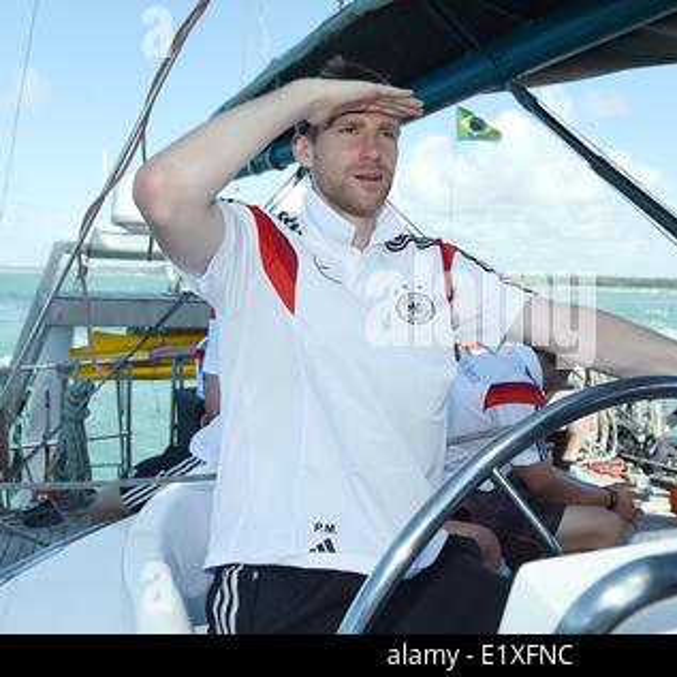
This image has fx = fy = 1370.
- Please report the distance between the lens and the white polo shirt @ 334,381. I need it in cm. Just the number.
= 256.2
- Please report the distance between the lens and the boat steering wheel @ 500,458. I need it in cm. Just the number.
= 231.2
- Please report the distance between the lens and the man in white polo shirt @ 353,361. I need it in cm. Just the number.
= 258.0
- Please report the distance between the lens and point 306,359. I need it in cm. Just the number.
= 256.0
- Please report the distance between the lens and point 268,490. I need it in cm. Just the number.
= 251.3
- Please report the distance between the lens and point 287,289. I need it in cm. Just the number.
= 258.2
